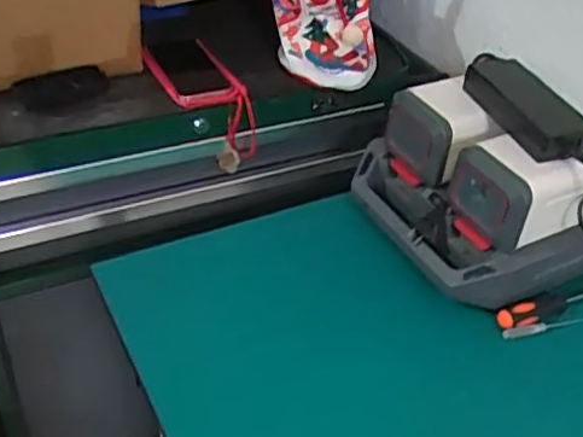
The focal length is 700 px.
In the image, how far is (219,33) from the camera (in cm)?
103.3

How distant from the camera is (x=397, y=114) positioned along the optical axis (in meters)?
0.899

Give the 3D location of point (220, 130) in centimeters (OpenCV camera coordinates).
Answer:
(-9.1, -11.1, 88.8)

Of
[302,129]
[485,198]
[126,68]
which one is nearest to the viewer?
[485,198]

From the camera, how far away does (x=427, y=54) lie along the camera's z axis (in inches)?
43.91

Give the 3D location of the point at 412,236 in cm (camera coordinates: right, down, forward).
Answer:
(14.5, 2.1, 83.9)

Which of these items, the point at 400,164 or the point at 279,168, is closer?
the point at 400,164

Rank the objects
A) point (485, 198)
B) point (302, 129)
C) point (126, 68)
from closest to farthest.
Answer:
1. point (485, 198)
2. point (126, 68)
3. point (302, 129)

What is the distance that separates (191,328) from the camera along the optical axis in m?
0.936

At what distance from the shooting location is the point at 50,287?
0.879 meters

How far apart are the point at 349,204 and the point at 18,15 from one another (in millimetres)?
469

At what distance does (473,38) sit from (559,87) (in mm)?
145

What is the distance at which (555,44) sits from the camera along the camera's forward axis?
0.947 metres

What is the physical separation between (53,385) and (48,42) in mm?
492

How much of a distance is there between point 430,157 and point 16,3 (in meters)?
0.519

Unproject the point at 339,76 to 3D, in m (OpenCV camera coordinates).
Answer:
(0.064, -0.189, 0.930)

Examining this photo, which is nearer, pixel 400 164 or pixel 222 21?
pixel 400 164

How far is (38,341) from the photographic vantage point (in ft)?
3.081

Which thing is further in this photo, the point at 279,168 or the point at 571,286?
the point at 279,168

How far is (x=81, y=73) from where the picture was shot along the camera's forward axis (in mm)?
816

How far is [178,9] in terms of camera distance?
0.954 meters

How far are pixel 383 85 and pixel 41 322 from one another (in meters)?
0.563

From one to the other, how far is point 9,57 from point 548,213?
25.84 inches
